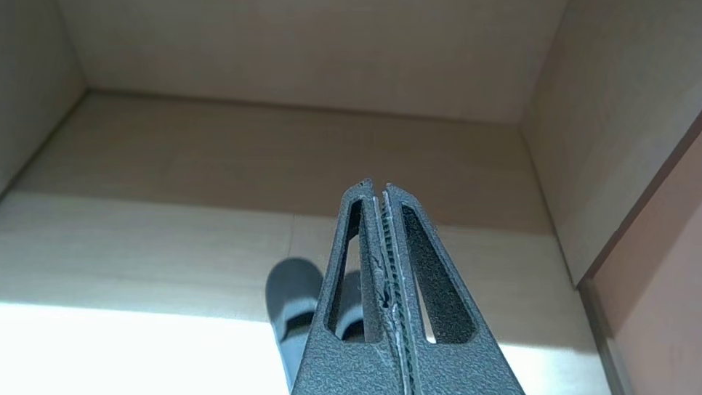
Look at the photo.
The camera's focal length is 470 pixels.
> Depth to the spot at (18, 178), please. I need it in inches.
It's roughly 39.5 inches from the lens.
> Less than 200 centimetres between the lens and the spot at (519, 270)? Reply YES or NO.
YES
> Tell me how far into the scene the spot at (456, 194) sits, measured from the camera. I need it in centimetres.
I'd estimate 105.6 centimetres.
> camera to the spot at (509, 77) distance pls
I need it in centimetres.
116.3 centimetres from the camera.
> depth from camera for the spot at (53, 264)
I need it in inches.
Estimated at 33.7 inches.
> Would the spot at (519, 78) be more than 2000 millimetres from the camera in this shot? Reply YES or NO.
NO
